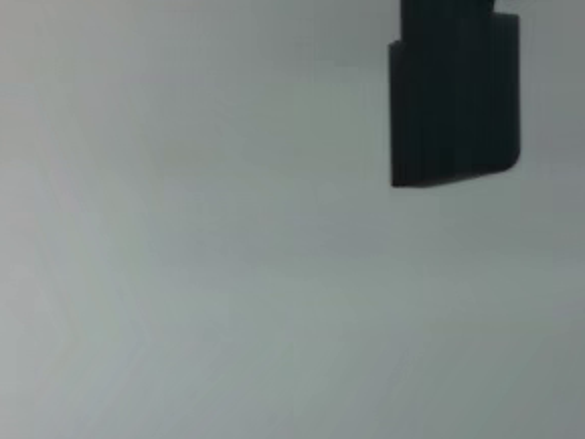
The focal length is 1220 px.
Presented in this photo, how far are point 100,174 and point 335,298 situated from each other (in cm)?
7.2

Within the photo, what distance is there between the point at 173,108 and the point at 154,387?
0.087 meters

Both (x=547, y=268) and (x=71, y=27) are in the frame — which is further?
(x=71, y=27)

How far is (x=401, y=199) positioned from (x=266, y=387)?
0.208 feet

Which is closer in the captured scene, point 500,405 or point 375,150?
point 500,405

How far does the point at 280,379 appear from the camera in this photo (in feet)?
0.902

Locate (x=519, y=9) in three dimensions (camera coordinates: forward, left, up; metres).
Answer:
(0.348, -0.063, 0.058)

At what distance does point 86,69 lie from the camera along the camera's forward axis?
1.122 ft

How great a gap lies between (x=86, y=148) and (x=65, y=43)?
4.1 centimetres

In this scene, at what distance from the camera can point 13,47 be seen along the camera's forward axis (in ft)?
1.145

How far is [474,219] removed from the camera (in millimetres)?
301

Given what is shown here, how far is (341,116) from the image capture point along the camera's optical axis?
0.325 meters

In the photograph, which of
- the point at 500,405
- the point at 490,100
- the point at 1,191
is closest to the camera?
the point at 490,100

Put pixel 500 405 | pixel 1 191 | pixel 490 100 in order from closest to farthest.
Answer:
pixel 490 100 → pixel 500 405 → pixel 1 191

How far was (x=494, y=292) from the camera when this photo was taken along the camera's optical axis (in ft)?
0.941

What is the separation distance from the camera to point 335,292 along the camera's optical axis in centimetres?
29.0

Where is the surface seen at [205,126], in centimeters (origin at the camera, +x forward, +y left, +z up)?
(32.6, 2.3, 2.4)

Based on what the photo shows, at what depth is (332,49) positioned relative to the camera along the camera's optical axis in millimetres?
342

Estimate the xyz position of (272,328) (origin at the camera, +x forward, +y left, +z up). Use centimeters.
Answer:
(28.4, 0.5, -2.5)

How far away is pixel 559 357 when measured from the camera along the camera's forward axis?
0.900 ft

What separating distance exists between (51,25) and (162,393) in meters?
0.129

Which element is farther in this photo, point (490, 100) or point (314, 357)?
point (314, 357)

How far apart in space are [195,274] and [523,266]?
78 mm
